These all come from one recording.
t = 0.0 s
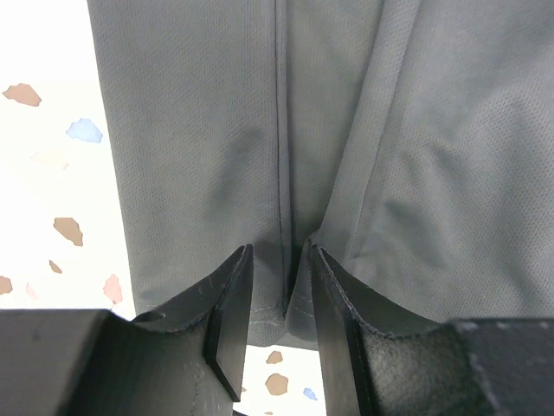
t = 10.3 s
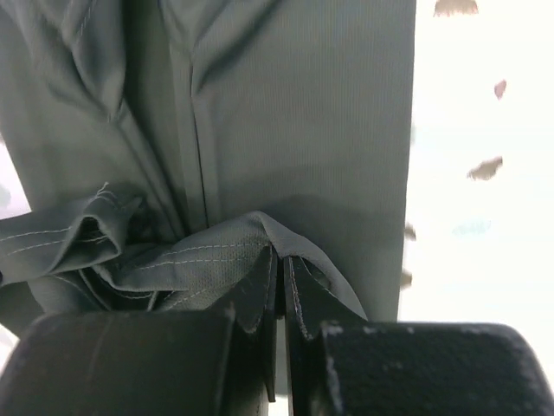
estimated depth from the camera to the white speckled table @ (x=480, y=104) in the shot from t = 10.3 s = 14.8cm
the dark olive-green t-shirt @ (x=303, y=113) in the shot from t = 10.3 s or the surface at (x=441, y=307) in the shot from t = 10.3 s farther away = the surface at (x=441, y=307) in the shot from t = 10.3 s
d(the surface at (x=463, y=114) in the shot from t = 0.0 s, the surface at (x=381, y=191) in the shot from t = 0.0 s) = 4.3cm
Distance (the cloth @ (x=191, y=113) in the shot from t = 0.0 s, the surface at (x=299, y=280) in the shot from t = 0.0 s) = 9.3cm
